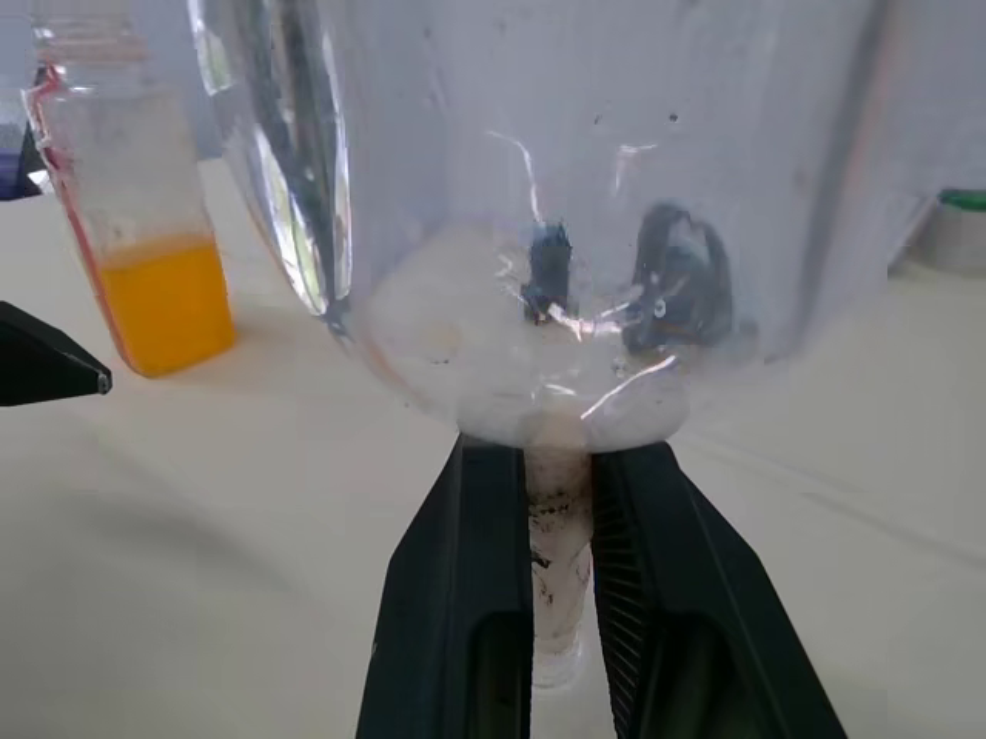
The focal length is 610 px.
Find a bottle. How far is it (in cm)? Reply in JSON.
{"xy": [111, 130], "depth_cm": 26.4}
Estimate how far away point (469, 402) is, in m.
0.076
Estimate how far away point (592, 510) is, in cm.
7.9
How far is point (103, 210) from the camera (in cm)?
27.4
